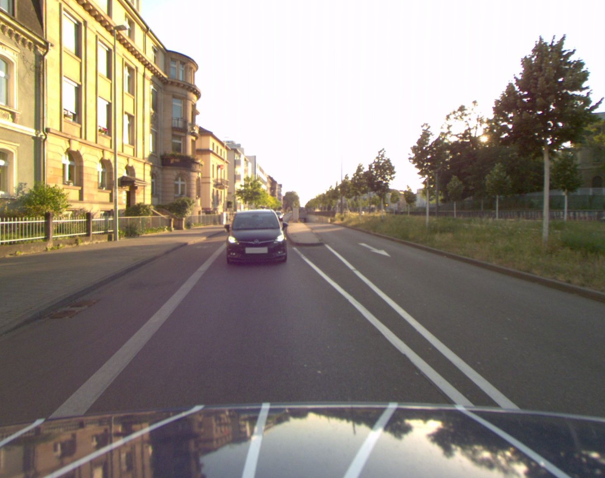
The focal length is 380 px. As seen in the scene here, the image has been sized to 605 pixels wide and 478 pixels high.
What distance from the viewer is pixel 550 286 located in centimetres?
757

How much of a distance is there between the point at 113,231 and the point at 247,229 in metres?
8.33

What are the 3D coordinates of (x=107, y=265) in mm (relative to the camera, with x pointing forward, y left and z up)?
(10691, 5845, -769)

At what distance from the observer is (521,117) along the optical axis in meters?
11.7

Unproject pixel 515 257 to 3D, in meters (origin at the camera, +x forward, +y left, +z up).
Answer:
(11.25, -5.86, -0.46)

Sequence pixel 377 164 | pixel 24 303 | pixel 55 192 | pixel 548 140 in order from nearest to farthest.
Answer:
pixel 24 303, pixel 548 140, pixel 55 192, pixel 377 164

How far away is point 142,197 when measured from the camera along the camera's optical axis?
28682 mm

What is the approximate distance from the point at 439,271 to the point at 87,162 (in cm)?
2006

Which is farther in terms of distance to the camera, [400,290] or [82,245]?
[82,245]

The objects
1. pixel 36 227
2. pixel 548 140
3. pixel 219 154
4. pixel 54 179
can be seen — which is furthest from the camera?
pixel 219 154

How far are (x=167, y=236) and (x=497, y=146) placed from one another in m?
17.2

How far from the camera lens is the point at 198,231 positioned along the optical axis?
2750cm

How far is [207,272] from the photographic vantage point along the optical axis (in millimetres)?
10458

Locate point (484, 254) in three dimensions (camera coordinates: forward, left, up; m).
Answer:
(12.13, -5.43, -0.43)

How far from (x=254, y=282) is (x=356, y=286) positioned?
7.80 feet

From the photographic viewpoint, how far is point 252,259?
10.5 m

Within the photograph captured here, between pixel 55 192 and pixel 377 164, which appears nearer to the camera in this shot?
pixel 55 192

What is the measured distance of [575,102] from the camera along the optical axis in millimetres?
10389

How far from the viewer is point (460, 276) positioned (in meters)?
9.45

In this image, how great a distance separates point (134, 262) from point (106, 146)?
15.3m

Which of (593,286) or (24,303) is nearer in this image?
(24,303)

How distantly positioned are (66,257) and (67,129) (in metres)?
10.6

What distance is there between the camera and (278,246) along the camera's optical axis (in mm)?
11294
